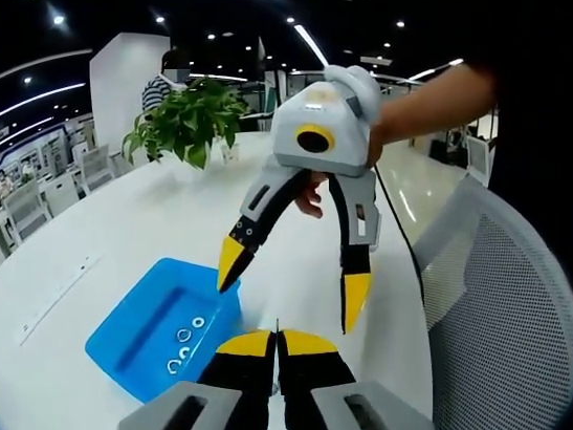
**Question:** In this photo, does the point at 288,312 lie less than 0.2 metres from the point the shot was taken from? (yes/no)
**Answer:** No.

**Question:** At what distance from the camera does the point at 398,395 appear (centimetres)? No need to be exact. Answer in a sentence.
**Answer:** The estimated depth of the point at 398,395 from the camera is 14 centimetres.

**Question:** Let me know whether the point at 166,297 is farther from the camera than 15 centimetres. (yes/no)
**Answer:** Yes.

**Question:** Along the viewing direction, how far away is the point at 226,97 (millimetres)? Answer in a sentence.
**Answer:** The point at 226,97 is at a depth of 578 millimetres.

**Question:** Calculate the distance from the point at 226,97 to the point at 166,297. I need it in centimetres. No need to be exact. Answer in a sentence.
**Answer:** The distance of the point at 226,97 from the point at 166,297 is about 57 centimetres.

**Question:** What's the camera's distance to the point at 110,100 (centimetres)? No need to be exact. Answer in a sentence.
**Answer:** In camera coordinates, the point at 110,100 has a depth of 215 centimetres.

